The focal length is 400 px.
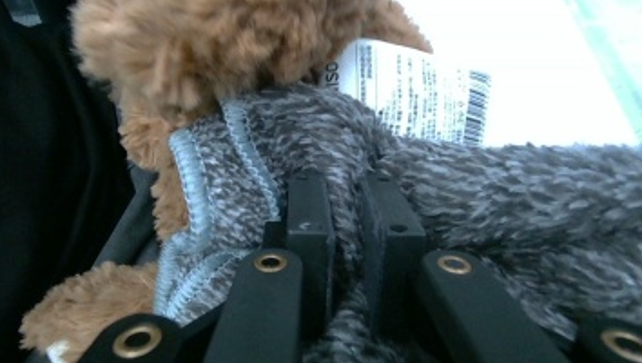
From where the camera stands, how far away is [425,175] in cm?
10.2

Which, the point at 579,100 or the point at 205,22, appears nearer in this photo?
the point at 205,22

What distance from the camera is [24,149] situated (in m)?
0.258

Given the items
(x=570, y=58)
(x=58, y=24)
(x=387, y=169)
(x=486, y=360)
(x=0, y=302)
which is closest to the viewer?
(x=486, y=360)

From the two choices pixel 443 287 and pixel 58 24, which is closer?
pixel 443 287

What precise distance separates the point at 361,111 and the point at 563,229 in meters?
0.059

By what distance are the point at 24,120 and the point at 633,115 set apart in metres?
0.410

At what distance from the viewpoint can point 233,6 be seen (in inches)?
3.95

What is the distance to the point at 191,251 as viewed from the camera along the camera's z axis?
97 millimetres

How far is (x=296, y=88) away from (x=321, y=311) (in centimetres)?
6.9

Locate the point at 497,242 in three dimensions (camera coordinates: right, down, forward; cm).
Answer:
(4.0, 1.4, 9.3)

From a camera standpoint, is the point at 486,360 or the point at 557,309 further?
the point at 557,309

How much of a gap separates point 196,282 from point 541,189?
0.080 m

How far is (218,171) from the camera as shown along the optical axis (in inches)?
4.14

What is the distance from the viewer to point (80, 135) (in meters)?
0.301

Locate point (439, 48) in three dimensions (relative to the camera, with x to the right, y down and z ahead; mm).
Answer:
(82, -92, 274)

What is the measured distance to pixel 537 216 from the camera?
0.295 ft

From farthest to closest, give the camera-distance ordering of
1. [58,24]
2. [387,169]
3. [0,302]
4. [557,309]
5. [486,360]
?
[58,24] > [0,302] > [387,169] > [557,309] > [486,360]

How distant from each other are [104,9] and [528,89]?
25.5 cm

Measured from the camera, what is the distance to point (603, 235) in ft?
0.300

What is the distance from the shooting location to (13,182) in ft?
0.814

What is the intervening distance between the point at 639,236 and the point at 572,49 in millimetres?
240

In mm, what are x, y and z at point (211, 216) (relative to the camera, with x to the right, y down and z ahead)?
(-28, 9, 99)
